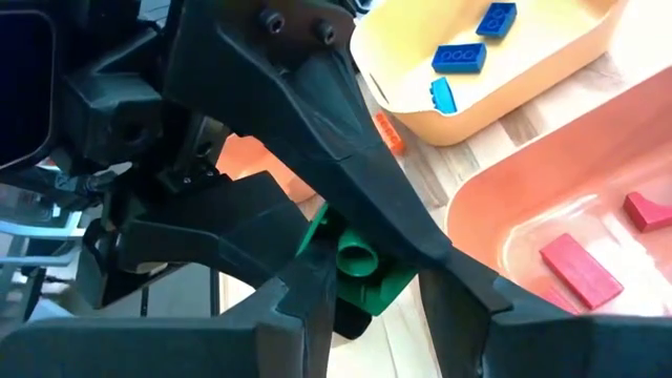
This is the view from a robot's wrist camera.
> In the wrist camera image, does the red block seen at 570,261 need to be moved right or left to be at the blue block seen at 458,58?
left
> right or left: where does the red block seen at 570,261 have to go to get to the green block seen at 374,277?
left
> Is the red block seen at 570,261 supposed to come closer to the camera or go farther from the camera to get to the blue block seen at 458,58?
farther
